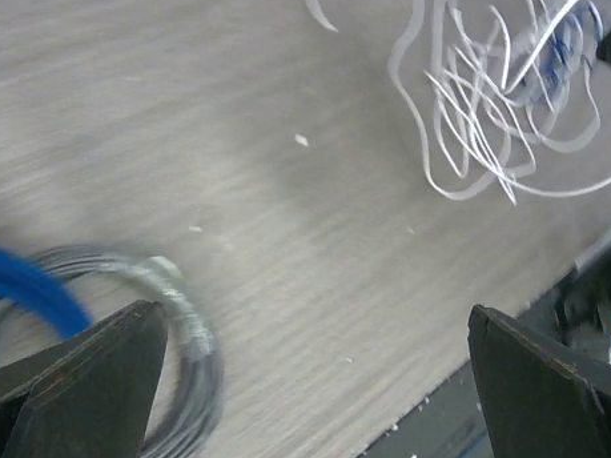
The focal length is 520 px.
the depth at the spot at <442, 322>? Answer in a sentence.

The estimated depth of the spot at <442, 322> from the camera is 14.0 inches.

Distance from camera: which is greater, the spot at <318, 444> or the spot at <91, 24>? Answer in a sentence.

Of the spot at <318, 444> and the spot at <91, 24>, the more remote from the camera is the spot at <318, 444>.

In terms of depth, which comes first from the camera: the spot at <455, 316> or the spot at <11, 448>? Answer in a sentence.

Of the spot at <455, 316> and the spot at <11, 448>, the one in front from the camera's view is the spot at <11, 448>.

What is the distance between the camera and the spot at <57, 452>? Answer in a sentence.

The z-distance from the camera to the spot at <57, 452> is 3.5 inches.

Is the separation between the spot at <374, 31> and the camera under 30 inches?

Yep.

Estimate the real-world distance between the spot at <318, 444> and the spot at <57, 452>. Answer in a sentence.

The real-world distance between the spot at <318, 444> and the spot at <57, 452> is approximately 9.5 inches.

